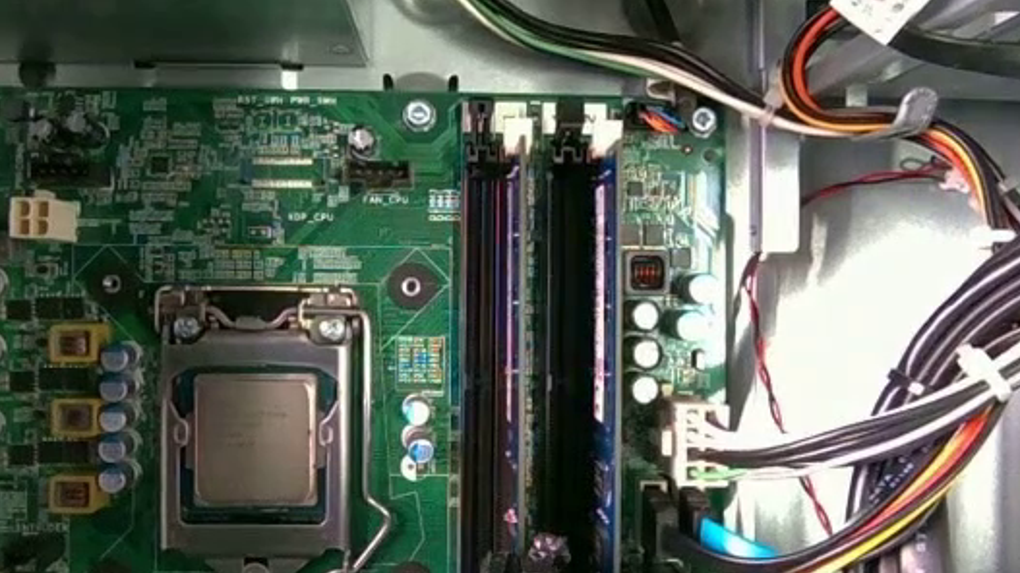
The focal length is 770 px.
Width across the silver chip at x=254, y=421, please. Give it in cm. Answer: approx. 2.9 cm
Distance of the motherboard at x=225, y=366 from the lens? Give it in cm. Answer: approx. 18.8 cm
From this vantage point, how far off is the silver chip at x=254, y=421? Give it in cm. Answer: approx. 18.7 cm
